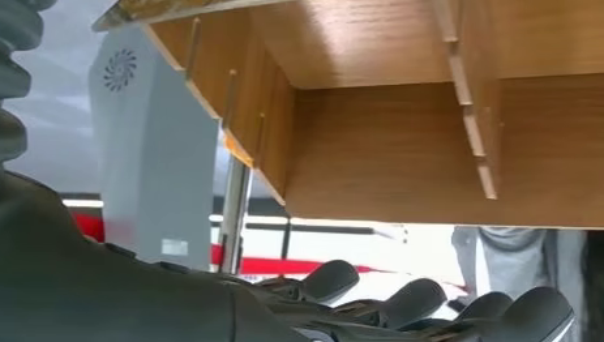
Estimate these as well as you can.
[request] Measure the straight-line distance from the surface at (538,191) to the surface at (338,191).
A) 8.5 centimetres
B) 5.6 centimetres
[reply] A)
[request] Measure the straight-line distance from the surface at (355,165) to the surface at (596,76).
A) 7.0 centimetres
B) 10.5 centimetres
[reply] B)
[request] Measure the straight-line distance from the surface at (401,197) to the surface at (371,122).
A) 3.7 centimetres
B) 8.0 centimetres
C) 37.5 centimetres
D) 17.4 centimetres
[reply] A)
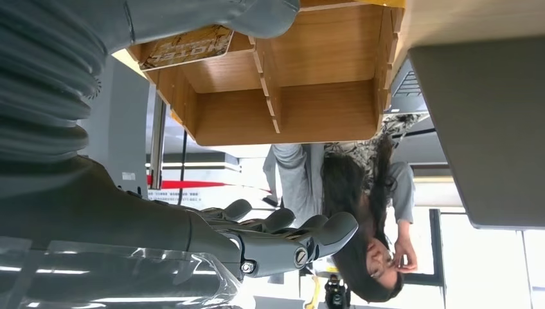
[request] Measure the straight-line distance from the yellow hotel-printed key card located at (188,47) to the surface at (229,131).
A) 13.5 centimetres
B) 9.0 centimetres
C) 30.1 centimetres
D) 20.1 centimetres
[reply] A)
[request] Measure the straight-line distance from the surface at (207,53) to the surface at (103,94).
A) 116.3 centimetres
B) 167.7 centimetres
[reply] A)
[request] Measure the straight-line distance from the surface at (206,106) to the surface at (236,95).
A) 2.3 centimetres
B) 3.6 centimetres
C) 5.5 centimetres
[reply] B)
